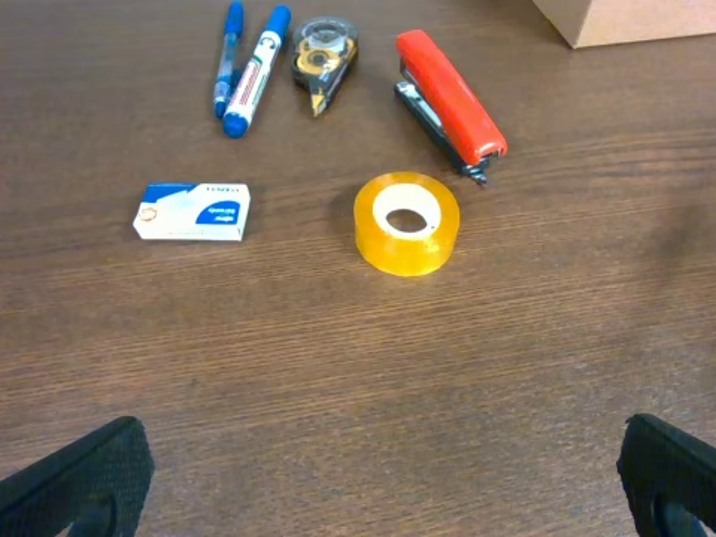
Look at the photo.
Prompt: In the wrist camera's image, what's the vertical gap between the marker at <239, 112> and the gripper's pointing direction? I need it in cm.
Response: up 2.9 centimeters

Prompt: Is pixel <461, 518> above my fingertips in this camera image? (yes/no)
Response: no

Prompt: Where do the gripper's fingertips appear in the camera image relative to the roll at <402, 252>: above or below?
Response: below

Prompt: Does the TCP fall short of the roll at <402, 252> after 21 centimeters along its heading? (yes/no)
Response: no

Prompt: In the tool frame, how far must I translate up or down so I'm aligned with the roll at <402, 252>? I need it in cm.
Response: down 2.4 centimeters

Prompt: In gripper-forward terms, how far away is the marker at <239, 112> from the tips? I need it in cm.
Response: 23.0 centimeters

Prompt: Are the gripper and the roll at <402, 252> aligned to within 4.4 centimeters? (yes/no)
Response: yes

